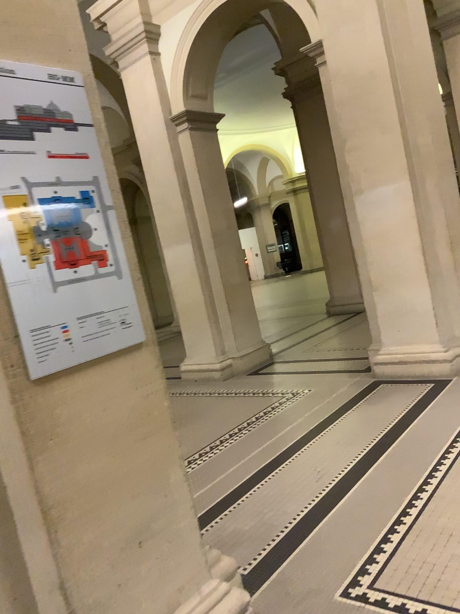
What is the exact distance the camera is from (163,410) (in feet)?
5.85

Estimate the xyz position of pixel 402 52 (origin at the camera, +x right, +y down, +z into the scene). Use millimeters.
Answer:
(1505, -2143, 4426)

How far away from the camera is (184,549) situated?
5.85 ft

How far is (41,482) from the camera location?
141 cm

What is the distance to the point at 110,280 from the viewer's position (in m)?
1.67

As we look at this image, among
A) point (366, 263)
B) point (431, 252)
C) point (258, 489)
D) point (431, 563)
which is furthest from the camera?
point (366, 263)

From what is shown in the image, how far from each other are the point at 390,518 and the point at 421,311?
2.46 m

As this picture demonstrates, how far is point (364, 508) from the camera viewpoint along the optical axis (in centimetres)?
258

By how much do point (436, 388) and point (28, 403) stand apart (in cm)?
358

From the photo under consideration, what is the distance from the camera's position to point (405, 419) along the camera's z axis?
365 cm

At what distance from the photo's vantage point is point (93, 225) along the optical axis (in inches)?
64.7

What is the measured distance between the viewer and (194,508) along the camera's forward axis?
9.66 ft

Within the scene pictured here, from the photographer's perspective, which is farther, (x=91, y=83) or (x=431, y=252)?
(x=431, y=252)

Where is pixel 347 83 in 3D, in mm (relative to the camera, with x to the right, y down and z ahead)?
(1052, -1917, 4531)

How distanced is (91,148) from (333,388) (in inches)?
146

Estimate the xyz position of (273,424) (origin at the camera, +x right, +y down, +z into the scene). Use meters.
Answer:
(0.36, 1.02, 4.19)

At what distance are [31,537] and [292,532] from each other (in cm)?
146

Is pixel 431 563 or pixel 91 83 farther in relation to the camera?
pixel 431 563

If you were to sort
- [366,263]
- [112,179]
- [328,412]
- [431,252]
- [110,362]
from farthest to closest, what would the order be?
[366,263]
[431,252]
[328,412]
[112,179]
[110,362]

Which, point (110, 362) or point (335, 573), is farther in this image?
point (335, 573)

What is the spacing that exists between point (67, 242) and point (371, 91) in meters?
3.74

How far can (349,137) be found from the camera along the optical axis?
4.62 m

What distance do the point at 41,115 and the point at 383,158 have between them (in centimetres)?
356
